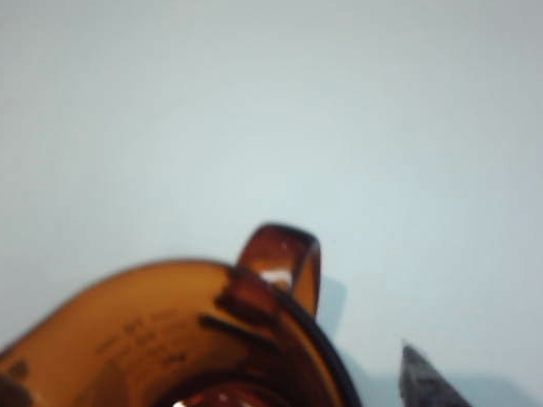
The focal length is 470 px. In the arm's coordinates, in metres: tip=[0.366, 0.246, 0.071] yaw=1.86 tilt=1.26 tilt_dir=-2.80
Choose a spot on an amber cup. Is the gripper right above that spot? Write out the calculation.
Amber cup: at (181, 340)
Going straight down, the gripper lands at: (215, 355)
Gap right in the picture: about -0.007 m
Gap up in the picture: about 0.002 m
Picture right, in the arm's axes = (cos(yaw), sin(yaw)) = (cos(1.86), sin(1.86)) = (-0.285, 0.958)
Picture up, in the arm's axes = (-sin(yaw), cos(yaw)) = (-0.958, -0.285)
Move = gap right * picture right + gap up * picture up = -0.007 * (-0.285, 0.958) + 0.002 * (-0.958, -0.285) = (0.000, -0.007) m
Target = tip + move = (0.366, 0.246) + (0.000, -0.007) = (0.366, 0.239) m
Length of the move = sqrt(0.000^2 + (-0.007)^2) = 0.007 m
Lined up (within 0.02 m)? 0.007 < 0.02, so yes
